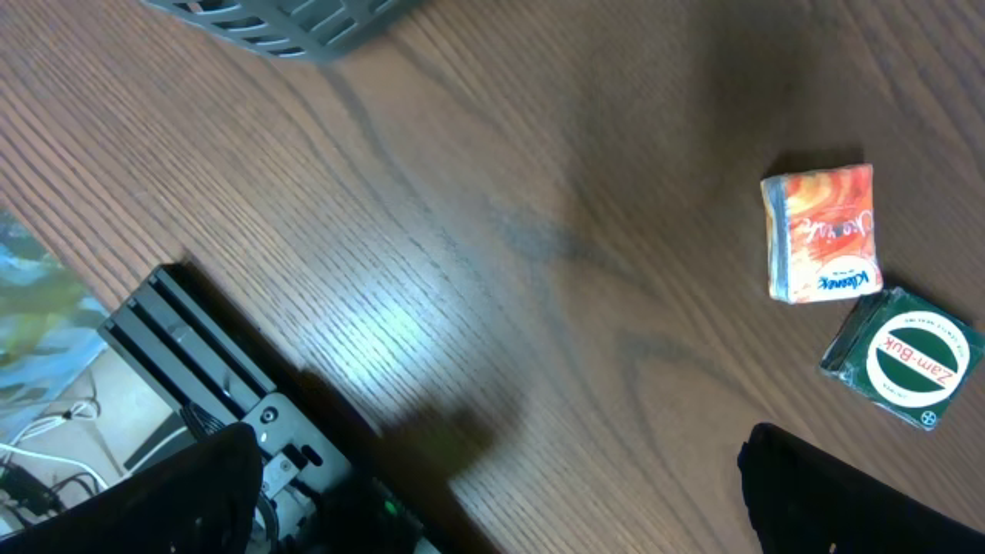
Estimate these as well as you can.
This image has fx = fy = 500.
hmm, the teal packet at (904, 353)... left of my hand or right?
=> Right
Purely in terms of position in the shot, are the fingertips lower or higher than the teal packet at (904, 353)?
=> Lower
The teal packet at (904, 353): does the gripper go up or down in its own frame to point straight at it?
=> Down
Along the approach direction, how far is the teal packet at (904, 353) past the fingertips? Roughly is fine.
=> Approximately 6 inches
